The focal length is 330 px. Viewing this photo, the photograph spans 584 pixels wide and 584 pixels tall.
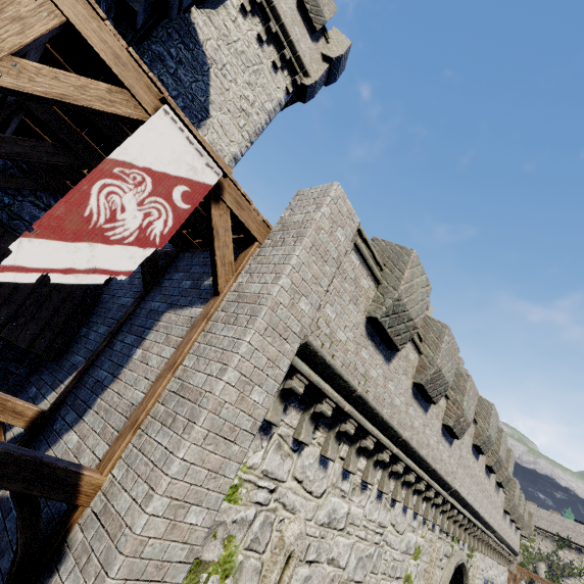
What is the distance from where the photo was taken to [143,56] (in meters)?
9.50

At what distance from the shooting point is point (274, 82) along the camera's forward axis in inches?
516

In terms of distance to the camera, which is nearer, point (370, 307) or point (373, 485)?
point (370, 307)

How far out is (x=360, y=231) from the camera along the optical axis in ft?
20.4

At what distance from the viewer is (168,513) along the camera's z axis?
3.63 m

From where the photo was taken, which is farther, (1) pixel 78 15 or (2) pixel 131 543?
(1) pixel 78 15

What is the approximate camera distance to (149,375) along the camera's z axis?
5056 mm

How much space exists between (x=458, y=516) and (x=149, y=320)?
13.6 m

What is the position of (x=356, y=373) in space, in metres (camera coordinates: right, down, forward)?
(1.27, 1.57, 6.29)

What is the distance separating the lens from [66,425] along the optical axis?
216 inches

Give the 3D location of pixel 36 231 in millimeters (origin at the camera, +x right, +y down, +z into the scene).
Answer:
(-2552, -610, 3378)

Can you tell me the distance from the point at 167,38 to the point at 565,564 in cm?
7044

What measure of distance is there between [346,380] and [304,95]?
13.2 m

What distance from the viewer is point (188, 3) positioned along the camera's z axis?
9.71 meters

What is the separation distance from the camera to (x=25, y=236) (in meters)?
3.32

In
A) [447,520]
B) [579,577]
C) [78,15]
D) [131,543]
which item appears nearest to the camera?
[131,543]

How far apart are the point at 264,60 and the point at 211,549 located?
49.1 feet

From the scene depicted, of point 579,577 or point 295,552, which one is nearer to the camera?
point 295,552

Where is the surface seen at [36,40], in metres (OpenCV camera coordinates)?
(-2.65, -2.62, 3.50)

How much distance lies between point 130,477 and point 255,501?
2180 millimetres

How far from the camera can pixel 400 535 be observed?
933 centimetres

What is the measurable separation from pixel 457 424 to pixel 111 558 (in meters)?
9.83

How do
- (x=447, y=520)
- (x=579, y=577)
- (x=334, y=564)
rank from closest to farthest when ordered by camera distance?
(x=334, y=564), (x=447, y=520), (x=579, y=577)
